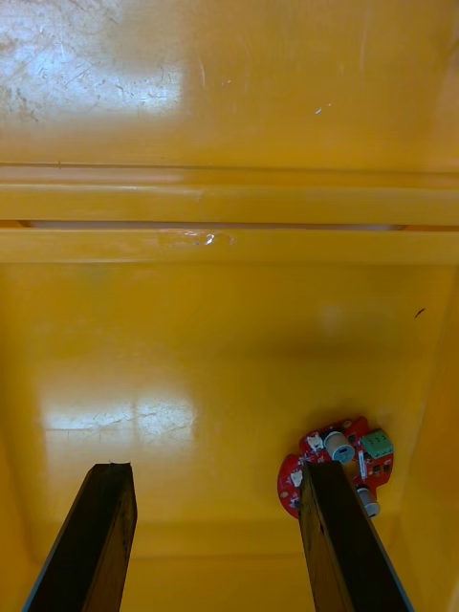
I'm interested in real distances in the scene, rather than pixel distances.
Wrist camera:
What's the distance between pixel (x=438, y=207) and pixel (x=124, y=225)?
My estimate is 5.1 inches.

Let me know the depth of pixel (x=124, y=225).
Depth: 6.1 inches.

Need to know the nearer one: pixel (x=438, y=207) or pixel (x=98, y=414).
Pixel (x=438, y=207) is closest.

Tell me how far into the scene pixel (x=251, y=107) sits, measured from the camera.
Close to 7.7 inches.

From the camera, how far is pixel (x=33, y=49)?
That's 7.2 inches.

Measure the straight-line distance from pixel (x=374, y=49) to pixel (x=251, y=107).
My estimate is 2.7 inches.

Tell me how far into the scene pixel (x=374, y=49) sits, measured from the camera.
7.5 inches, roughly.

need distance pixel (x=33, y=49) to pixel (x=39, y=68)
0.3 inches

